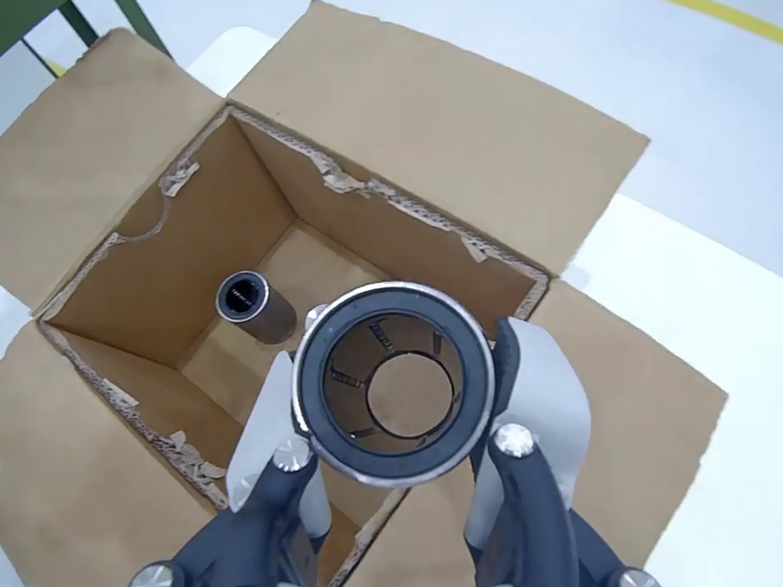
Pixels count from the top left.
Pushing the round metal tube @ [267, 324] rightward: does that bring it nearer the image centre?
Answer: yes
If a printed copy of the photo were rotated by 180 degrees once, where would the round metal tube be, right or left?
Answer: right
